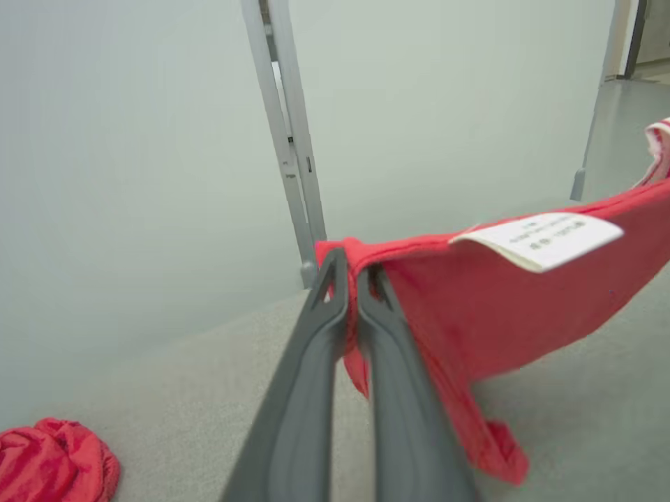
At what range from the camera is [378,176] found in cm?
83.4

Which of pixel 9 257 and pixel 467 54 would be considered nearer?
pixel 9 257

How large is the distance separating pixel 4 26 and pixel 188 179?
0.338 m

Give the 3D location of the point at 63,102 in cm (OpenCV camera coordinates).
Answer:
(-44.1, -24.3, 53.5)

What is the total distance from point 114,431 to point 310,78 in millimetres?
658

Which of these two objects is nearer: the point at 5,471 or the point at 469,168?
the point at 5,471

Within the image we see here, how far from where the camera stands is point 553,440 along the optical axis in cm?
31.2

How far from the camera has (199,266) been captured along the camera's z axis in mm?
756

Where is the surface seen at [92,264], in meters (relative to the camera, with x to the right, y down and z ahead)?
(-0.477, 0.026, 0.667)

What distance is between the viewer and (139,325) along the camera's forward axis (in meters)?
0.760

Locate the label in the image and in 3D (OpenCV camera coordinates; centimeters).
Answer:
[540, 238], at (5.2, -0.3, 8.4)

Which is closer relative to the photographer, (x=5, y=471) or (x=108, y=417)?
(x=5, y=471)

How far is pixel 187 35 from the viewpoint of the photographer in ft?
1.835

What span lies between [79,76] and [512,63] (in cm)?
94.9

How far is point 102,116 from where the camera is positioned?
565 millimetres

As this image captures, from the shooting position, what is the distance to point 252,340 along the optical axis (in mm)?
479

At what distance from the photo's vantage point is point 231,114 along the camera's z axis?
25.41 inches

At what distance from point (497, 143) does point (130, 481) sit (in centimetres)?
104.4
